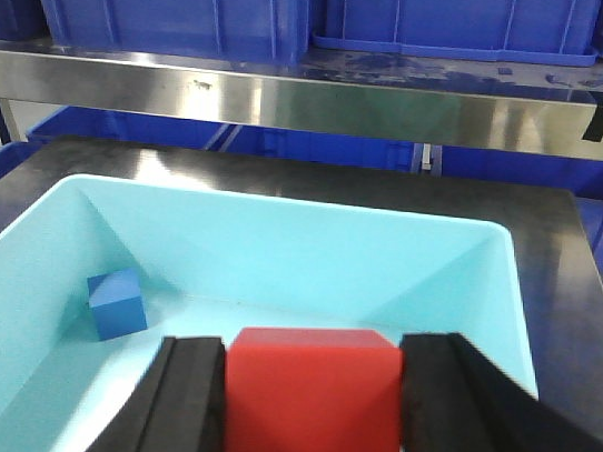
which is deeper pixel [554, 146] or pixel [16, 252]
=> pixel [554, 146]
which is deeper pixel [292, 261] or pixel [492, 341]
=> pixel [292, 261]
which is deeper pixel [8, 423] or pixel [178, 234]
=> pixel [178, 234]
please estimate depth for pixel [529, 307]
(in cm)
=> approximately 44.5 cm
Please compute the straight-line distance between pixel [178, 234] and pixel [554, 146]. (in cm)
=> approximately 38.4 cm
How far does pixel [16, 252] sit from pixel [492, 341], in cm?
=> approximately 30.5 cm
